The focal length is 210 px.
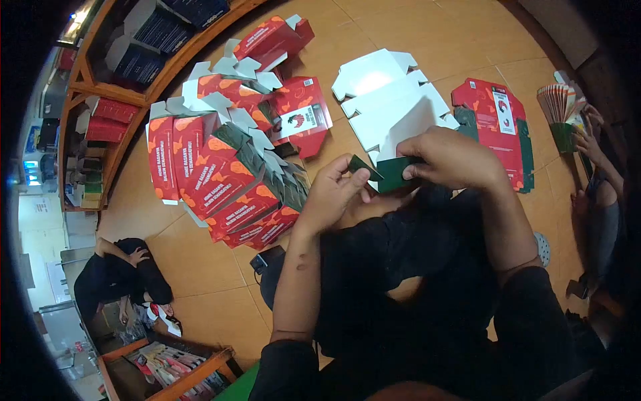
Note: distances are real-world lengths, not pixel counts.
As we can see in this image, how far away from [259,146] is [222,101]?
0.139 m

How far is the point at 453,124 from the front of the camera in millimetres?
470

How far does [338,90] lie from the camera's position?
0.566 metres

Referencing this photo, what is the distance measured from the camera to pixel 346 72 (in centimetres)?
55.5

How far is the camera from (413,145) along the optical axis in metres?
0.233

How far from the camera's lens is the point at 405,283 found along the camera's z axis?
51.3 cm

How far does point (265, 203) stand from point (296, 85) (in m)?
0.366

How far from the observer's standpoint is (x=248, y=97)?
1.261 feet

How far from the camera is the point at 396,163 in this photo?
0.280 m

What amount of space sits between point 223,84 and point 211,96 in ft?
0.128

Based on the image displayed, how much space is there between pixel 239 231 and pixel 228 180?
5.38 inches

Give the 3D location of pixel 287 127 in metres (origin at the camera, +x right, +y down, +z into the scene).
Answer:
(-0.106, -0.203, 0.521)

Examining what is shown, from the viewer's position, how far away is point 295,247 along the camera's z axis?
29.8 centimetres

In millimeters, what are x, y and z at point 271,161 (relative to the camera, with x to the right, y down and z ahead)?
(-135, -97, 476)

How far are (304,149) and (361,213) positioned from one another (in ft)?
0.765

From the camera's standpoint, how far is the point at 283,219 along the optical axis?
44.9cm

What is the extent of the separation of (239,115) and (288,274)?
1.125 ft

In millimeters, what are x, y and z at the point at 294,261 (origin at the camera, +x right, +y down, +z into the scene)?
(-51, 91, 304)
